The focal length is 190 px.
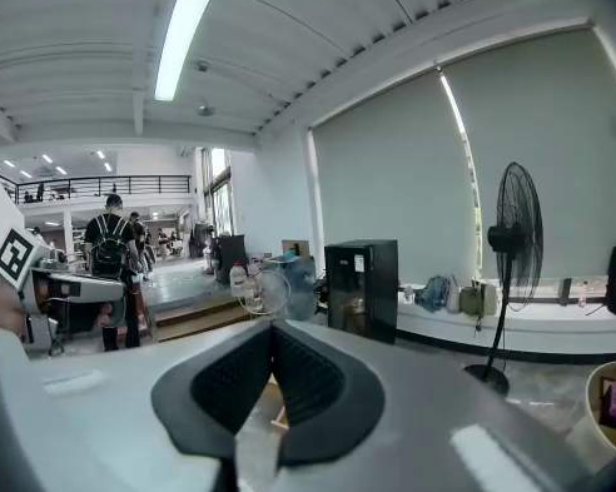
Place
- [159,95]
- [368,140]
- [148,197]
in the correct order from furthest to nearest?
[148,197], [368,140], [159,95]

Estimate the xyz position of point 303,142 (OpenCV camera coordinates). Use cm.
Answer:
(-2.3, -144.7, 243.5)

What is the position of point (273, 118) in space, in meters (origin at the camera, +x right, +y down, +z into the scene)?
(-0.478, -2.005, 2.560)

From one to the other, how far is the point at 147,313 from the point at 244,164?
3229 millimetres

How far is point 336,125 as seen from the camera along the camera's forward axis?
218.8 cm

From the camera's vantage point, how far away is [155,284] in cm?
299.9

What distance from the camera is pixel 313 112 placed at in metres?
2.166

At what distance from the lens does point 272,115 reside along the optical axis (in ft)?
8.258

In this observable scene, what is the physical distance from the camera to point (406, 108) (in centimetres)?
158.4

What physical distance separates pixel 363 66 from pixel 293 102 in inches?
43.20

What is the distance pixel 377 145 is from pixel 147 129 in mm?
2974

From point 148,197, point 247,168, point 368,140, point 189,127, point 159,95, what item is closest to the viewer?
point 159,95

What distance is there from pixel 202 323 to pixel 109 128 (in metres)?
2.895

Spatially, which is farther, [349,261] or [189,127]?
[189,127]

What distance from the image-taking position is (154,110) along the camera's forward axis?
5.105 ft

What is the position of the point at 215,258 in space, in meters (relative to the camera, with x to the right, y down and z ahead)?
(-1.707, 0.260, 3.280)

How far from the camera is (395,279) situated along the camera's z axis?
140.5cm

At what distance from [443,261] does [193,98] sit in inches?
128.50

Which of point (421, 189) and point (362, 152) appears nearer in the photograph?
point (421, 189)

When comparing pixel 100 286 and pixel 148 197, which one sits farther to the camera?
pixel 148 197

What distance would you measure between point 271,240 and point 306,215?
0.975m

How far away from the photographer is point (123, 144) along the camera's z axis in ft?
5.257

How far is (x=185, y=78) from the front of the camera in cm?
126.7
